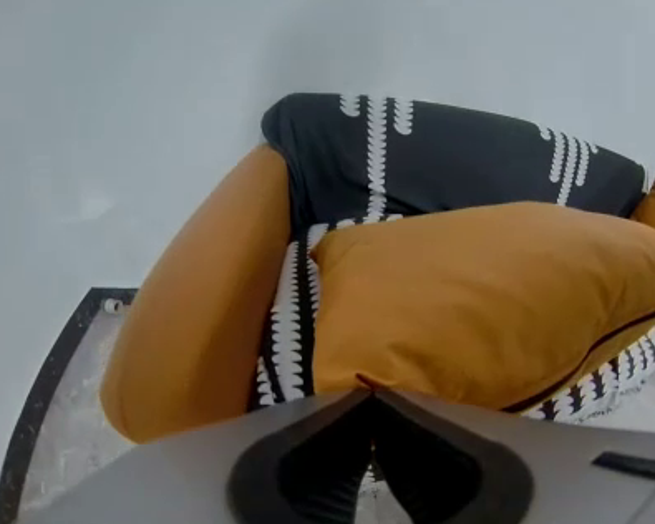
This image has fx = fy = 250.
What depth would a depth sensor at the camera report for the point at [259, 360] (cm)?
about 31.7 cm
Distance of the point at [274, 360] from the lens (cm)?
about 31.4 cm
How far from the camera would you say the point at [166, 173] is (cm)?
about 62.4 cm
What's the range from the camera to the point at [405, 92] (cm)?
about 52.5 cm
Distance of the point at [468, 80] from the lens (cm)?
about 49.6 cm
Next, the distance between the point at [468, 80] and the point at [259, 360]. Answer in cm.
about 76.9 cm
